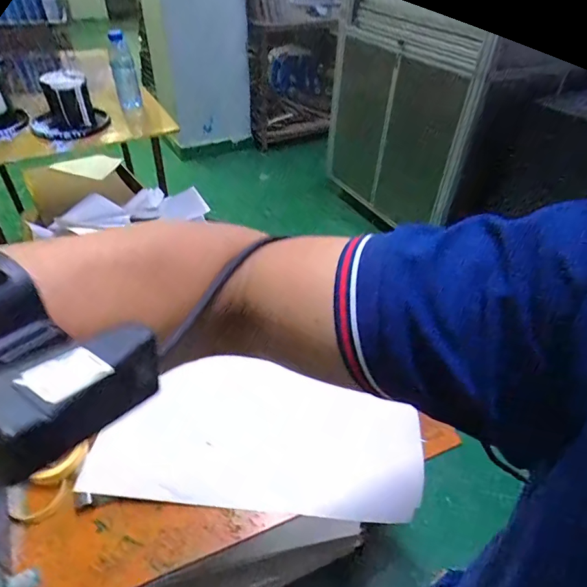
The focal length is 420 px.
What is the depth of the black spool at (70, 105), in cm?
125.4
